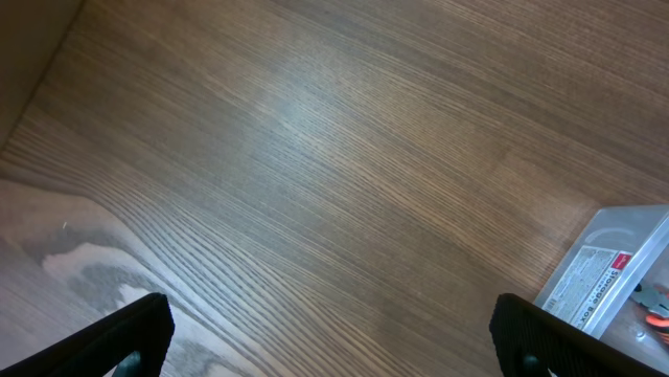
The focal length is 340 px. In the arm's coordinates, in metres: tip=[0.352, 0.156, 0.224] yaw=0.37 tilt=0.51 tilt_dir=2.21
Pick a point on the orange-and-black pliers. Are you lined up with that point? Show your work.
Orange-and-black pliers: pixel (646, 296)
Going straight down, the gripper lands at: (368, 233)
Error right in the image ≈ 0.245 m
Error up in the image ≈ -0.050 m
Image right, in the arm's axes = (cos(yaw), sin(yaw)) = (cos(0.37), sin(0.37)) = (0.932, 0.362)
Image up, in the arm's axes = (-sin(yaw), cos(yaw)) = (-0.362, 0.932)
Move = error right × image right + error up × image up = 0.245 × (0.932, 0.362) + (-0.050) × (-0.362, 0.932) = (0.246, 0.042) m
New position = tip + move = (0.352, 0.156) + (0.246, 0.042) = (0.598, 0.198) m
Distance to move = √(0.246² + 0.042²) = 0.250 m
Lined up (within 0.02 m)? 0.250 ≥ 0.02, so no
